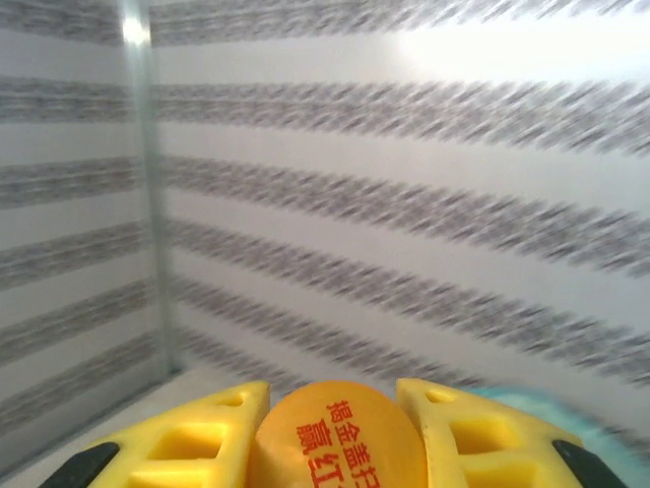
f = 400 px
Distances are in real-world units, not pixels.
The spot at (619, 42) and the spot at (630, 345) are 34.1 cm apart.
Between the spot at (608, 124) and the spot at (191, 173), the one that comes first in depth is the spot at (608, 124).
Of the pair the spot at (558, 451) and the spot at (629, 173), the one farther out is the spot at (629, 173).
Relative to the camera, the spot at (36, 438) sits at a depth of 75.7 cm.
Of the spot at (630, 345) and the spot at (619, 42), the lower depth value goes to the spot at (619, 42).
